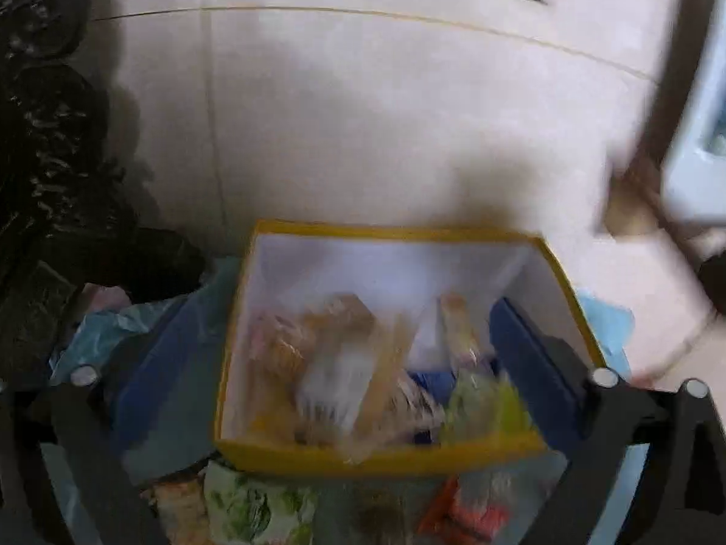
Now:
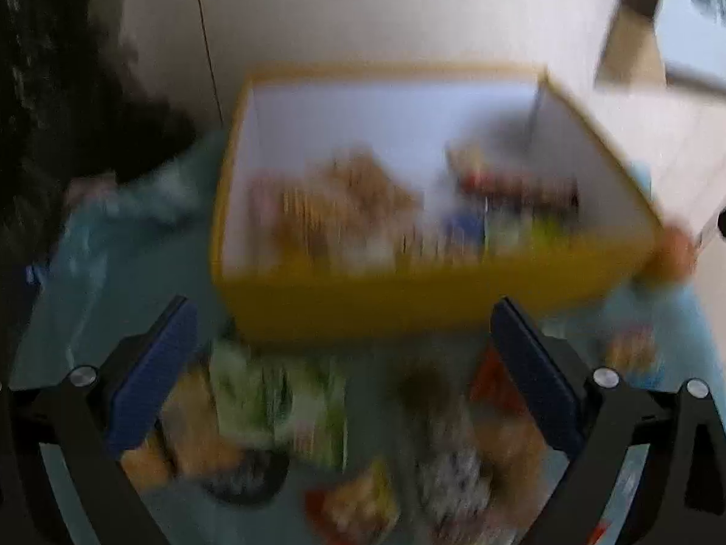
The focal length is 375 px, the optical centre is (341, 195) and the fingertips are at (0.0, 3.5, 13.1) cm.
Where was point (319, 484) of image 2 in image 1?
out of view
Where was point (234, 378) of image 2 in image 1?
[224, 493]
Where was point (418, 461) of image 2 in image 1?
out of view
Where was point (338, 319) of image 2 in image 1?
[313, 470]
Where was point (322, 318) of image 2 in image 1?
[301, 468]
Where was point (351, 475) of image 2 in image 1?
out of view
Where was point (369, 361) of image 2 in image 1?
[339, 490]
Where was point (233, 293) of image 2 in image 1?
[228, 449]
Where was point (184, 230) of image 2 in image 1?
[188, 350]
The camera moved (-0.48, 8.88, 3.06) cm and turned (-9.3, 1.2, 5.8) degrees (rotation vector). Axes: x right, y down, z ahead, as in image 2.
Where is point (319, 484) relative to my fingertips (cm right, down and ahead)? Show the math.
Match in image 1: out of view, so can't triangulate
Depth ≈ 19.6 cm
Right of the camera ≈ -1.5 cm
Down from the camera ≈ 19.4 cm
From the fingertips = (right, down, depth) − fingertips = (-1.5, 19.4, 19.6) − (0.0, 3.5, 13.1) = (-1.5, 15.9, 6.5) cm
Would the fingertips close on that exact spot? no
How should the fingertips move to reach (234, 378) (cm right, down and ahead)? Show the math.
Match in image 1: (224, 493)
Lens distortion: too large to triangulate
Depth ≈ 23.2 cm
Right of the camera ≈ -7.5 cm
Down from the camera ≈ 12.8 cm
From the fingertips = (right, down, depth) − fingertips = (-7.5, 12.8, 23.2) − (0.0, 3.5, 13.1) = (-7.5, 9.3, 10.1) cm
Would the fingertips close on that exact spot? no
